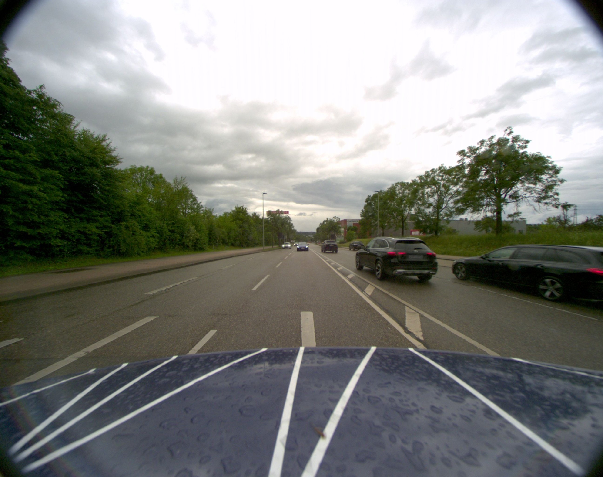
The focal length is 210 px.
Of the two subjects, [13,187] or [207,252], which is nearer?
[13,187]

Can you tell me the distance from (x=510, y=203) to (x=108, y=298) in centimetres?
2921

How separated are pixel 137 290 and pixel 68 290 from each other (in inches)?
84.2

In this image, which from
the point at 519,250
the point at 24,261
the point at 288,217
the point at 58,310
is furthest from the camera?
the point at 288,217

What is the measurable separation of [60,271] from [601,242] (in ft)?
102

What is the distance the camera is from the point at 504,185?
16.8 meters

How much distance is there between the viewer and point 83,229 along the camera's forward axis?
14.7 metres

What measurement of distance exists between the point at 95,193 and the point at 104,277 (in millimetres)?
9595

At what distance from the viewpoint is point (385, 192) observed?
166 feet

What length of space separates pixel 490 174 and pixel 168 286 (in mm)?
26749

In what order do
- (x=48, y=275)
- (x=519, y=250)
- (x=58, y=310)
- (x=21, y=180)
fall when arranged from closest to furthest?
1. (x=58, y=310)
2. (x=48, y=275)
3. (x=21, y=180)
4. (x=519, y=250)

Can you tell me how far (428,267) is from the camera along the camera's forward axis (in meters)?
5.71

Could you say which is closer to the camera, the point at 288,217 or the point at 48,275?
the point at 48,275

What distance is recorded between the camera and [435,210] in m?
30.6

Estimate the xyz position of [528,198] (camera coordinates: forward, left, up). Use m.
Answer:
(18.18, -19.43, 3.61)

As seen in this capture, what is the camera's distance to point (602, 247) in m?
11.7

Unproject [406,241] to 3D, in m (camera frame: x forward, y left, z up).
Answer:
(35.53, -17.41, -0.08)

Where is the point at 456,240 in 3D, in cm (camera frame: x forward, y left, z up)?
(2511, -1824, 7)

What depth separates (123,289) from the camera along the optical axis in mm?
7801

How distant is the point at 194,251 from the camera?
27.5m

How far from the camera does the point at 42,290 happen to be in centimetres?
723

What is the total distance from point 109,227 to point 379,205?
36272mm

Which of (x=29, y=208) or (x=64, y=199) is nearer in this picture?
(x=29, y=208)
